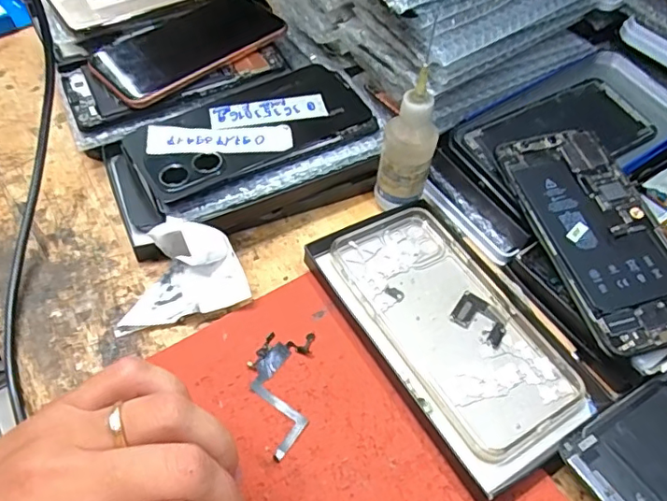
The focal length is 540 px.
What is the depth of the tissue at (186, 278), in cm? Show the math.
Opposite edges: (113, 329), (251, 291)
Real span ~ 8.7 cm
Span in the image = sqrt((251 - 113)**2 + (329 - 291)**2) = 143 px
Distance from the camera = focal length * real span / span in the image = 540 * 8.7 / 143 = 32.9 cm
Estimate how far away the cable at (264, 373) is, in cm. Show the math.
Opposite edges: (289, 340), (278, 462)
Real span ~ 6.7 cm
Span in the image = sqrt((289 - 278)**2 + (462 - 340)**2) = 122 px
Distance from the camera = focal length * real span / span in the image = 540 * 6.7 / 122 = 29.7 cm
